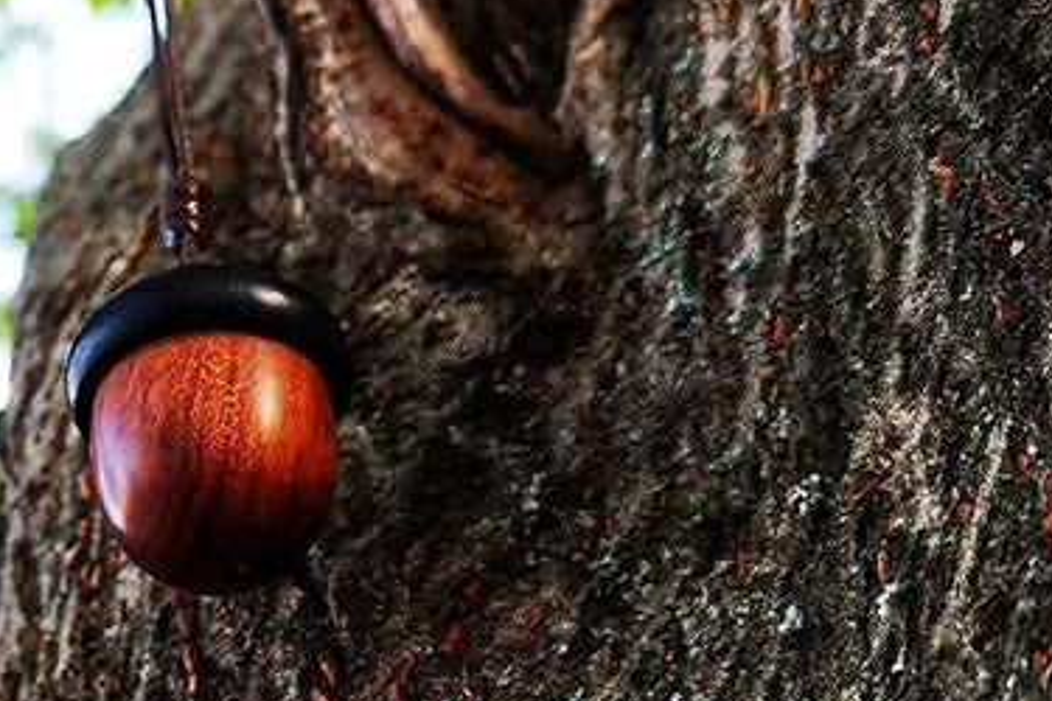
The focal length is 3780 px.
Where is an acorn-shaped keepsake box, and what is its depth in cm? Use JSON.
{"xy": [211, 422], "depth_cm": 38.6}
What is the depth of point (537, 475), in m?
0.403
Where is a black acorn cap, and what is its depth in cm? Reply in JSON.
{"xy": [206, 315], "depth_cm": 39.5}
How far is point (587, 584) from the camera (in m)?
0.390
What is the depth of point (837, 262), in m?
0.393
